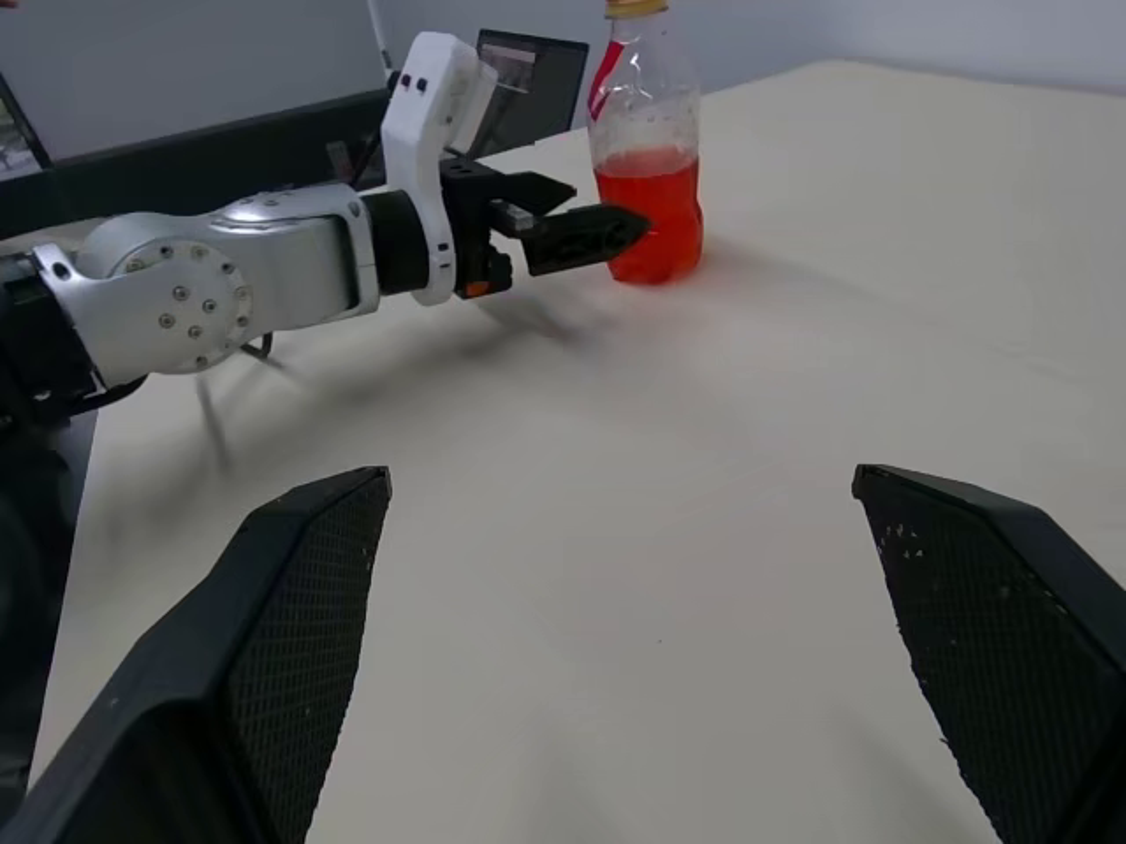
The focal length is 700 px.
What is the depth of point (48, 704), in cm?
23.2
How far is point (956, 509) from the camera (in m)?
0.079
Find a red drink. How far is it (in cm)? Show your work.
Pixel: (651, 183)
Edge pixels: (645, 149), (654, 284)
Size in pixels = sqrt((654 - 645)**2 + (284 - 149)**2) = 135 px
Actual size ~ 7.4 cm
Depth = focal length * actual size / size in pixels = 700 * 7.4 / 135 = 38.4 cm
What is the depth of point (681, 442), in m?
0.283
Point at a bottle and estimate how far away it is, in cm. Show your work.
Pixel: (643, 104)
Edge pixels: (590, 143), (698, 141)
Size in pixels = sqrt((698 - 590)**2 + (143 - 141)**2) = 108 px
Actual size ~ 5.7 cm
Depth = focal length * actual size / size in pixels = 700 * 5.7 / 108 = 36.9 cm
